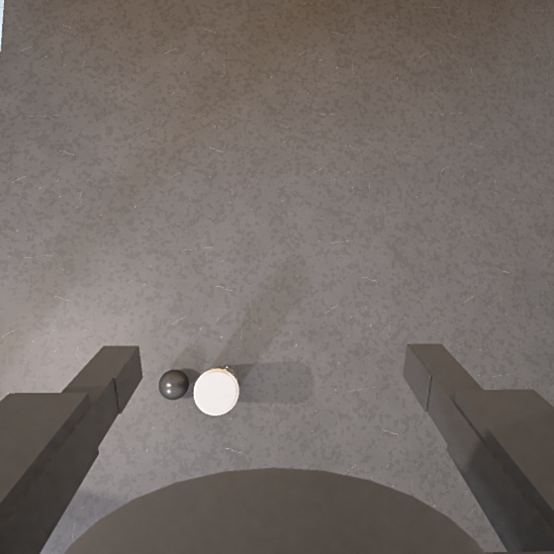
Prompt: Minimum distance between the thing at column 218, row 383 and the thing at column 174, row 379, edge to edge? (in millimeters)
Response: about 18 mm

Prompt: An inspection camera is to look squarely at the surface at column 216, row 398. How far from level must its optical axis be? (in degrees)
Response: about 90°

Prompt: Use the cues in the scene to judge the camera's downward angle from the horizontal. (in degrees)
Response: about 77°

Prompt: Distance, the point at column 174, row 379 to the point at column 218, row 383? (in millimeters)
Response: about 113 mm

